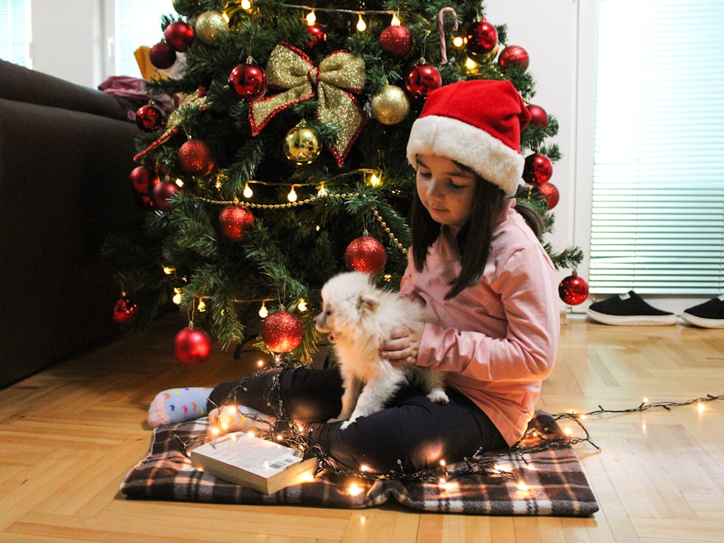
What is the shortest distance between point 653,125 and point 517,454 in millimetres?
2102

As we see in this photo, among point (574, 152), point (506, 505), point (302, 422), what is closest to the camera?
point (506, 505)

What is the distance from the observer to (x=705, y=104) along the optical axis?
9.82 ft

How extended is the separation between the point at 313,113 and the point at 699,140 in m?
2.02

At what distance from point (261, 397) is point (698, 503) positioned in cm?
96

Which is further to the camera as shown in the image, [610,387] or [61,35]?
[61,35]

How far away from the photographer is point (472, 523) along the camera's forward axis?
47.8 inches

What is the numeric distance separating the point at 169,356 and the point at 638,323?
195cm

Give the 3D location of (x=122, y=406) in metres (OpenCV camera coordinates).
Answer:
(-0.65, 0.37, 1.83)

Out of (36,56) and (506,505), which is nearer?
(506,505)

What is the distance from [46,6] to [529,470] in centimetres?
371

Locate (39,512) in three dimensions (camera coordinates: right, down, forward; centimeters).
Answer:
(-59, 44, 122)

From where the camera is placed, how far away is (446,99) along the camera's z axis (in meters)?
1.31

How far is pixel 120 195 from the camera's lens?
236cm

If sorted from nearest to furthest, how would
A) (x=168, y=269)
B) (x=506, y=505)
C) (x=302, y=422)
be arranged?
1. (x=506, y=505)
2. (x=302, y=422)
3. (x=168, y=269)

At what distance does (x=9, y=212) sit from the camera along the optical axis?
1.83 meters

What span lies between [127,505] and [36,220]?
3.36 feet

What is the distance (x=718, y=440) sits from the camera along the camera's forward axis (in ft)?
5.30

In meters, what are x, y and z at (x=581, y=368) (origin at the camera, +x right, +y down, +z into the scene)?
(0.73, 0.32, 2.25)

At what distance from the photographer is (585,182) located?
3030 mm

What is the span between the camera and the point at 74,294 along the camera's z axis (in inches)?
84.7

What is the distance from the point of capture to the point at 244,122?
1.79 metres

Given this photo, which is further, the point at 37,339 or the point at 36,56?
the point at 36,56
